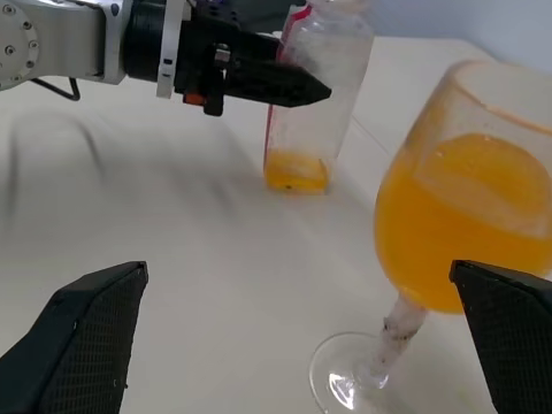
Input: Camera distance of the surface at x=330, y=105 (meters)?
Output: approx. 0.329m
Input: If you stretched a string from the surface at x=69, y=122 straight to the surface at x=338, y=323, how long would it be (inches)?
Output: approx. 11.5in
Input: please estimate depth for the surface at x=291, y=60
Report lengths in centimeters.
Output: approx. 30.5cm
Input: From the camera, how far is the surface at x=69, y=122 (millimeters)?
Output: approx. 398mm
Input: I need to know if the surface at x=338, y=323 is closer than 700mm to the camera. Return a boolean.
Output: true
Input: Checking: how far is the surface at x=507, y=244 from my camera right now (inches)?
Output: approx. 5.8in
